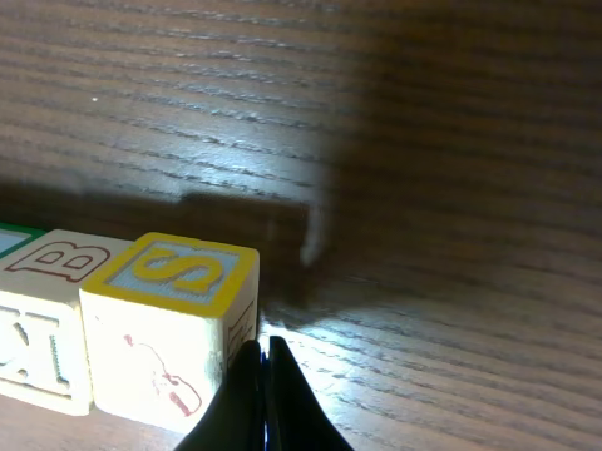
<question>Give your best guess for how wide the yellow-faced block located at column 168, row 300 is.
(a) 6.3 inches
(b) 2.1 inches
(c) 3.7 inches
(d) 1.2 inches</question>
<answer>d</answer>
